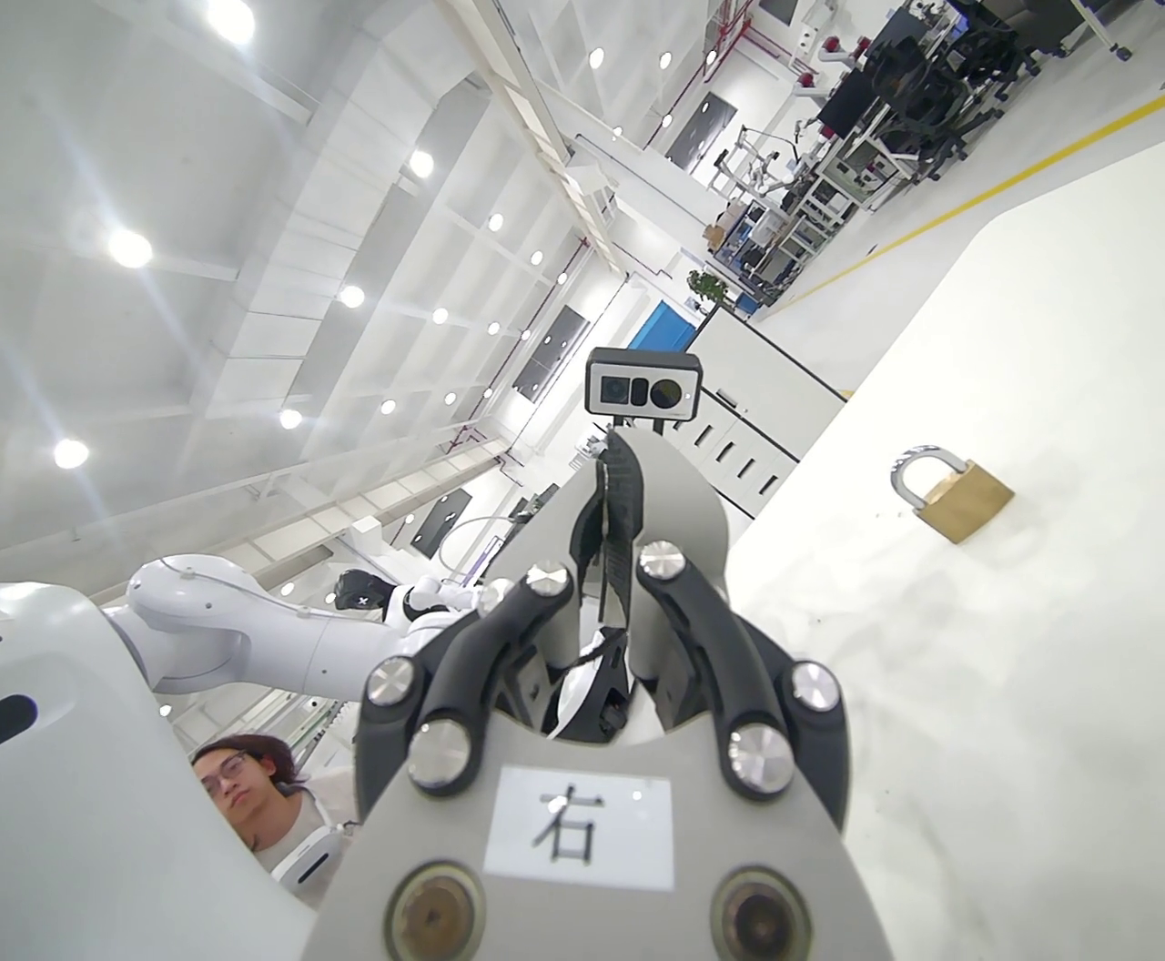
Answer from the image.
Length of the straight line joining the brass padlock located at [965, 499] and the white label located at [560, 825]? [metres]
Approximately 0.302 metres.
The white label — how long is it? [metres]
Approximately 0.024 metres.
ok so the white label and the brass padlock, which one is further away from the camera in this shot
The brass padlock.
